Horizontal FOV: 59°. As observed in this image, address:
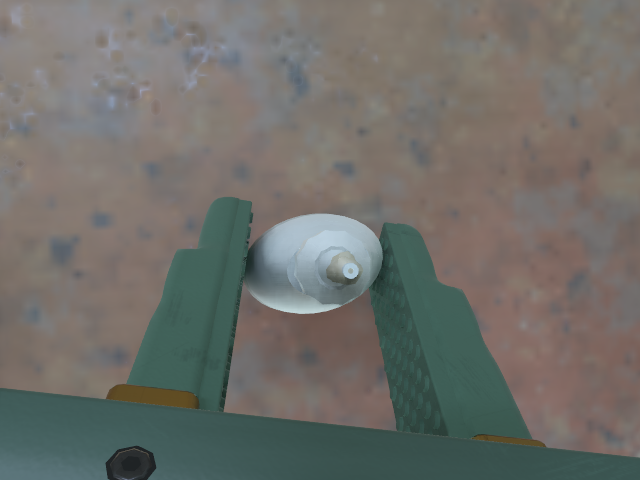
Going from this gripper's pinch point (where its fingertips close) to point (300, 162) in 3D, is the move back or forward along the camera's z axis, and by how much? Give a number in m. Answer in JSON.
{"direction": "forward", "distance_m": 0.053}

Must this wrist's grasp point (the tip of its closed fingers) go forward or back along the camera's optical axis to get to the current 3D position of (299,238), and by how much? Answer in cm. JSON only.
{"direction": "back", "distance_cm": 3.4}

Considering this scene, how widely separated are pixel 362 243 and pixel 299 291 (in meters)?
0.017

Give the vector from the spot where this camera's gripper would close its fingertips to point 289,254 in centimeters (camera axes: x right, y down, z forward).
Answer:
(-0.4, 0.2, -3.8)

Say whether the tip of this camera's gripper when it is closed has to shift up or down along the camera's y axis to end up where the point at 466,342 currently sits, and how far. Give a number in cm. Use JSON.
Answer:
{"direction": "down", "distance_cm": 1.9}

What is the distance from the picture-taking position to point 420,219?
211 millimetres

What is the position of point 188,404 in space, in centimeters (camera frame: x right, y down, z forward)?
(-1.8, 2.2, 7.7)

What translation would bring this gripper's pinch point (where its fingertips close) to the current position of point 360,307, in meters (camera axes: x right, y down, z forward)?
(0.017, 0.024, 0.055)

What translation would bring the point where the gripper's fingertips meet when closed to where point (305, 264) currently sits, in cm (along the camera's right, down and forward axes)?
(-0.1, 0.4, -4.9)

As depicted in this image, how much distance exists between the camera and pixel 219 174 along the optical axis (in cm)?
20.3

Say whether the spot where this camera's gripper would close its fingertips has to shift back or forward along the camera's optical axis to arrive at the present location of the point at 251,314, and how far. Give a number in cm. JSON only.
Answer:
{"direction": "forward", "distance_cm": 5.1}

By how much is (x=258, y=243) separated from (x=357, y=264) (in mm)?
52

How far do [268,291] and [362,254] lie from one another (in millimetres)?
29

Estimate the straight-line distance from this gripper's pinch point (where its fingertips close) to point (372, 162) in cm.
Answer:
6.7

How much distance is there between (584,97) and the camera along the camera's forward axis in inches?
8.61

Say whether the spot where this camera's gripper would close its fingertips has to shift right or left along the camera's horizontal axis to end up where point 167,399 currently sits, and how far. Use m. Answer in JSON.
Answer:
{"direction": "left", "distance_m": 0.019}

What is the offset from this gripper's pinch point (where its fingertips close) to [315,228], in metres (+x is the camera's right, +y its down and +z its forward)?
(0.001, -0.003, -0.031)

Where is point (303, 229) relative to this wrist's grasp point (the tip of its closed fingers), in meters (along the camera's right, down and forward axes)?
(-0.002, -0.003, -0.030)

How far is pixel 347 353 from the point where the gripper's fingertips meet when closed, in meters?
0.070

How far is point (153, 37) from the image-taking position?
0.200 m
